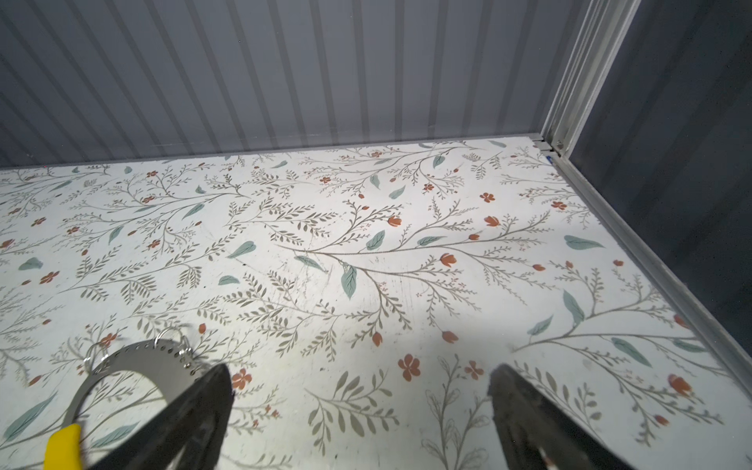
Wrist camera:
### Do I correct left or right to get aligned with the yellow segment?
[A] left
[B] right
A

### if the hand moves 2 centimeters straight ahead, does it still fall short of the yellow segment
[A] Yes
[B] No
A

